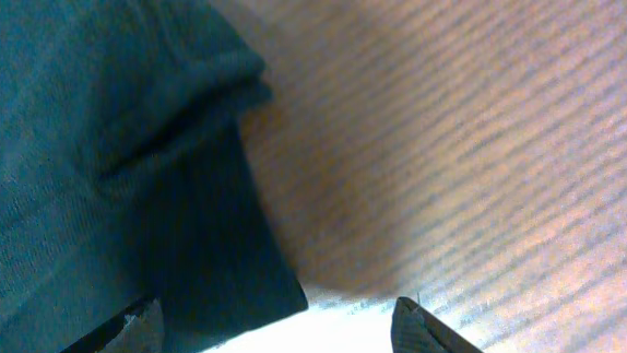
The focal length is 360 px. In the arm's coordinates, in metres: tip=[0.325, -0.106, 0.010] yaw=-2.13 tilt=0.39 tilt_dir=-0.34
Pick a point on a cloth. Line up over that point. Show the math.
Cloth: at (97, 212)
Where the gripper would land: (283, 297)
Gap right in the picture ≈ -0.062 m
Gap up in the picture ≈ 0.027 m
Picture right, in the arm's axes = (cos(yaw), sin(yaw)) = (cos(-2.13), sin(-2.13)) = (-0.531, -0.848)
Picture up, in the arm's axes = (-sin(yaw), cos(yaw)) = (0.848, -0.531)
Move = gap right × picture right + gap up × picture up = -0.062 × (-0.531, -0.848) + 0.027 × (0.848, -0.531) = (0.056, 0.038) m
Goal = tip + move = (0.325, -0.106) + (0.056, 0.038) = (0.381, -0.068) m
Distance to move = √(0.056² + 0.038²) = 0.068 m
Lined up before the move (within 0.02 m)? 0.068 ≥ 0.02, so no
